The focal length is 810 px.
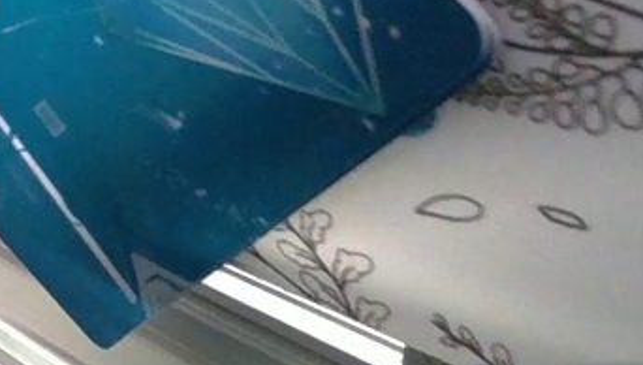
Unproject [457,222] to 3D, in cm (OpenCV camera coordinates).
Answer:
(1.1, 0.3, 6.9)

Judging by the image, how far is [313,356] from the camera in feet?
0.361

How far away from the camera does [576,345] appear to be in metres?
0.070

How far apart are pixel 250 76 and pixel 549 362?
0.112 feet

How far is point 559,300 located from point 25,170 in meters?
0.066

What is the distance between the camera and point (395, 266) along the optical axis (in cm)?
7.6

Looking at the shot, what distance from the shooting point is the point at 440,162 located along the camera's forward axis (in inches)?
2.59

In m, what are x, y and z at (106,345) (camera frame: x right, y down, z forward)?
(-0.031, 0.024, 0.117)

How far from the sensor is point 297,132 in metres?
0.069

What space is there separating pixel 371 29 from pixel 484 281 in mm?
24

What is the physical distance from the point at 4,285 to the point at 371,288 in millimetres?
85

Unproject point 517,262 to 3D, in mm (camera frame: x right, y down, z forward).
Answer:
(15, 6, 68)

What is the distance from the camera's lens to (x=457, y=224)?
69 millimetres

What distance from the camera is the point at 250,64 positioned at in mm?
67

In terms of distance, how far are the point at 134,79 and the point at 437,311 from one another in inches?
1.39

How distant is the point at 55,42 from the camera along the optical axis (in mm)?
80

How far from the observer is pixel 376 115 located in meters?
0.064
